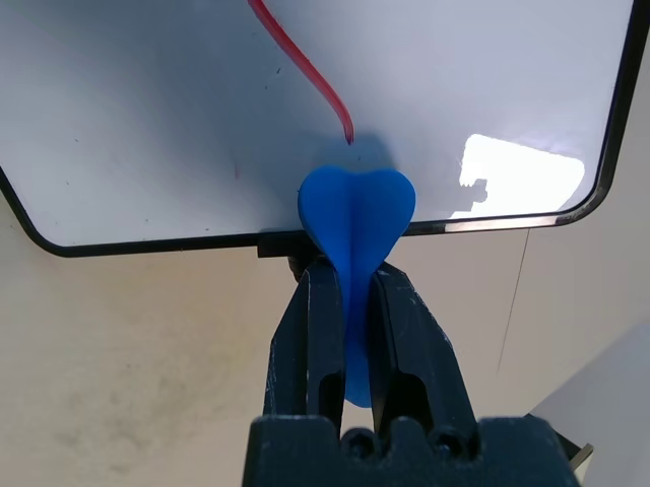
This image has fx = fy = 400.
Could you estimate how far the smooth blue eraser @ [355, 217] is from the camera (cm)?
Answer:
11.3cm
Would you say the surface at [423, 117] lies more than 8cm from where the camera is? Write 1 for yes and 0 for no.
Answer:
1
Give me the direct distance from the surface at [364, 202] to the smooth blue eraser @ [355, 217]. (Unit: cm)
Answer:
0.5cm
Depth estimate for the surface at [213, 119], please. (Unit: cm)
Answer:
13.1cm
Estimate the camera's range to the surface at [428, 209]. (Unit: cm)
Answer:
14.4cm
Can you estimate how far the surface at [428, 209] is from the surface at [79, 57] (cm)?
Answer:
12.4cm
